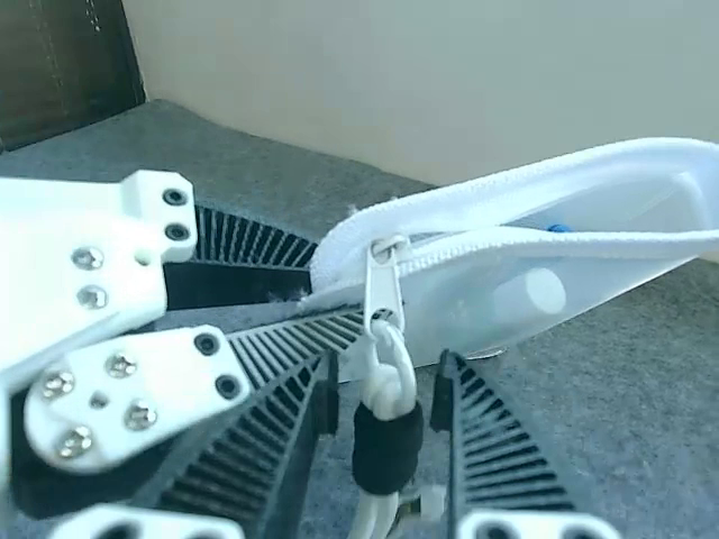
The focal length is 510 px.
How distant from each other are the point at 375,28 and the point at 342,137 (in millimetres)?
131

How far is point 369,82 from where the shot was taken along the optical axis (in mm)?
533

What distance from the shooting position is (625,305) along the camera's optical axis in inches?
15.05

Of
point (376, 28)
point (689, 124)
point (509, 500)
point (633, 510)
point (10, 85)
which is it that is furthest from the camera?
point (10, 85)

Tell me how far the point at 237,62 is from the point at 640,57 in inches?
17.22

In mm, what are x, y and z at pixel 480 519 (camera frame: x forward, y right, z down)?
(75, 16, 37)

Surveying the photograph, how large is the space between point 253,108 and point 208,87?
75mm

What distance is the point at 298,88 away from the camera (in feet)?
1.918

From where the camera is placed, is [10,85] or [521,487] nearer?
[521,487]

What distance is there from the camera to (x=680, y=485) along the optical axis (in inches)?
10.46

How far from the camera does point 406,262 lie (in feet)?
0.525

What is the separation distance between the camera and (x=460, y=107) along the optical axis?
19.49 inches

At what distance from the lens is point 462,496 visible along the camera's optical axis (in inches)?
3.25

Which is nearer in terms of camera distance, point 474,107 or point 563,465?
point 563,465

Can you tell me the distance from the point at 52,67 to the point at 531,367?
2.272 feet

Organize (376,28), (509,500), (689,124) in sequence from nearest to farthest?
1. (509,500)
2. (689,124)
3. (376,28)

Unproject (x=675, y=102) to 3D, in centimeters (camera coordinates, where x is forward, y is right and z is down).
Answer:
(40.0, 23.8, -13.2)

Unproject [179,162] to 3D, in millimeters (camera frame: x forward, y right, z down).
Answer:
(574, -219, -122)

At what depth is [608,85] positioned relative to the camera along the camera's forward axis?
41.7 cm

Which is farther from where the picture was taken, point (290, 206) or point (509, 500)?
point (290, 206)

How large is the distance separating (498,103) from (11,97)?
0.599 metres

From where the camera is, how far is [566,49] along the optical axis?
0.419 meters

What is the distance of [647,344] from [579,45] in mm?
243
